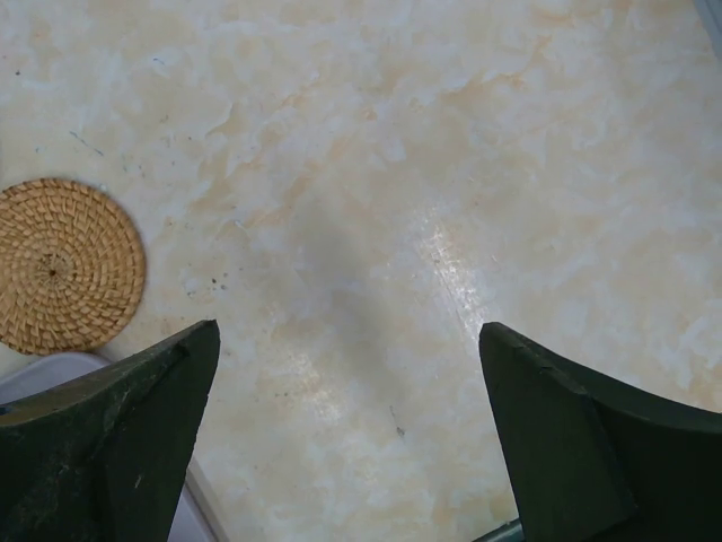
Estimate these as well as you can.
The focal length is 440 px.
- the tan woven coaster at (71, 248) side relative to gripper (left/right): left
- the tan woven coaster at (71, 248) distance from viewpoint (millimetres): 261
